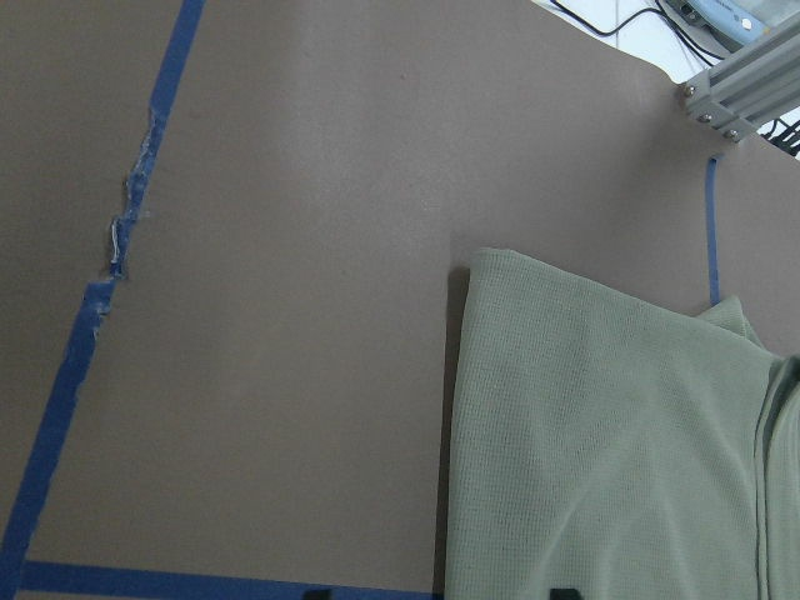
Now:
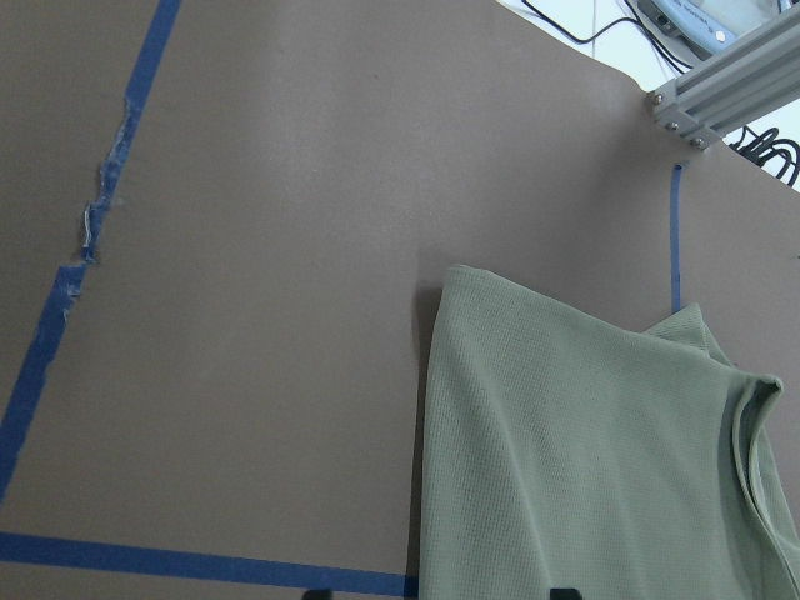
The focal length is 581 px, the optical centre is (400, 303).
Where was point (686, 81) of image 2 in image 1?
[718, 73]
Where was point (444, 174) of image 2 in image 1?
[474, 175]
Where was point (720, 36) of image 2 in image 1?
[746, 24]
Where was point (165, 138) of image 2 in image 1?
[191, 147]
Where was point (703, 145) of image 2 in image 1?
[737, 137]
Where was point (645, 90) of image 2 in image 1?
[676, 82]
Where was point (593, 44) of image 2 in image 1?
[616, 36]
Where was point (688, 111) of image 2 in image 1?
[721, 103]
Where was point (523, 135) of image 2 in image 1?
[553, 132]
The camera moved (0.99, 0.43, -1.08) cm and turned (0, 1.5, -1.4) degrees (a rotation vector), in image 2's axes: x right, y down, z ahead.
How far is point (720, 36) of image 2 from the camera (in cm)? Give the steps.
Match in image 1: (746, 24)
Lens distortion: small
Corrected for the turn = (746, 24) rotated by (0, -1.5, 1.4) degrees = (732, 36)
Parallax in x = 732 − 720 = 12 px
Pixels from centre = 732 − 400 = 332 px
Depth = (focal length × move right − pixels from centre × move ahead) / parallax = (581 × 0.99 − 332 × (-1.08)) / 12 = (575.19 − (-358.56)) / 12 = 933.75 / 12 = 77.8 cm
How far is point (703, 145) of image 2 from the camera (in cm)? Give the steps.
Match in image 1: (737, 137)
Lens distortion: small
Corrected for the turn = (737, 137) rotated by (0, -1.5, 1.4) degrees = (721, 147)
Parallax in x = 721 − 703 = 18 px
Pixels from centre = 721 − 400 = 321 px
Depth = (focal length × move right − pixels from centre × move ahead) / parallax = (581 × 0.99 − 321 × (-1.08)) / 18 = (575.19 − (-346.68)) / 18 = 921.87 / 18 = 51.2 cm
